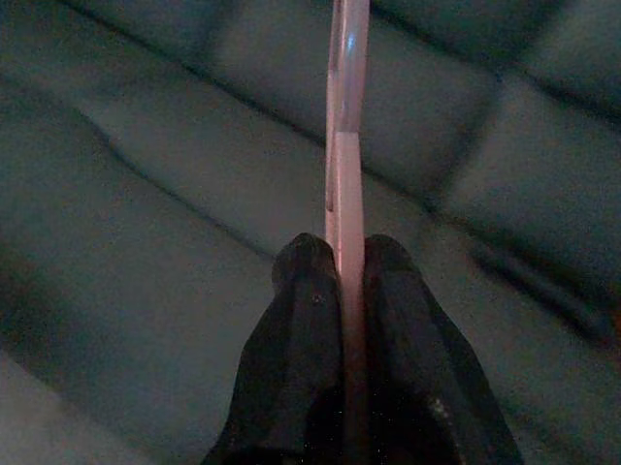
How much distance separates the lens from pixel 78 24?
77.2cm

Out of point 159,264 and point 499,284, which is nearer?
point 159,264

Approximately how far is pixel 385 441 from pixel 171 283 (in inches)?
13.03

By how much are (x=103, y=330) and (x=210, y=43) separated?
631 mm

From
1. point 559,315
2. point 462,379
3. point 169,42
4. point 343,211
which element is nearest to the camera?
point 462,379

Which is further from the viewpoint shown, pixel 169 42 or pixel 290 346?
pixel 169 42

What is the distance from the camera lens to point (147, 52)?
0.779 meters

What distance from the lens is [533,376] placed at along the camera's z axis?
40.9 cm

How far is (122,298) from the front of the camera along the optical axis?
13.54 inches

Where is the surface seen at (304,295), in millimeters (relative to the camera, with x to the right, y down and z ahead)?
(-1, 12, 69)

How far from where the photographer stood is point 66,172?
418mm

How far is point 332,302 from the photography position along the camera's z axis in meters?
0.069

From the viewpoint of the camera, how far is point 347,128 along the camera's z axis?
96mm

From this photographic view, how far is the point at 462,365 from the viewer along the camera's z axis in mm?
60

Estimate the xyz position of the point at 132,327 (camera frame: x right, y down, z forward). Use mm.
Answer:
(-151, 86, 332)

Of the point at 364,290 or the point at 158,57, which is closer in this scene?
the point at 364,290

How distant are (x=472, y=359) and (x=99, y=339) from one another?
341 millimetres

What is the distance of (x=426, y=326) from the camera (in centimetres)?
6.3

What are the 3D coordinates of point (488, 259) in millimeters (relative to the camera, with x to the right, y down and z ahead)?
(246, 43, 535)

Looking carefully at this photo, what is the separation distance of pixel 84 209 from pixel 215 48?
50.1 centimetres

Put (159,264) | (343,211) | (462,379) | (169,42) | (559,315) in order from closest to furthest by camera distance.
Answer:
(462,379)
(343,211)
(159,264)
(559,315)
(169,42)

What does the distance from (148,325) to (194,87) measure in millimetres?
548

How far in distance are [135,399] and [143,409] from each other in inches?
0.40
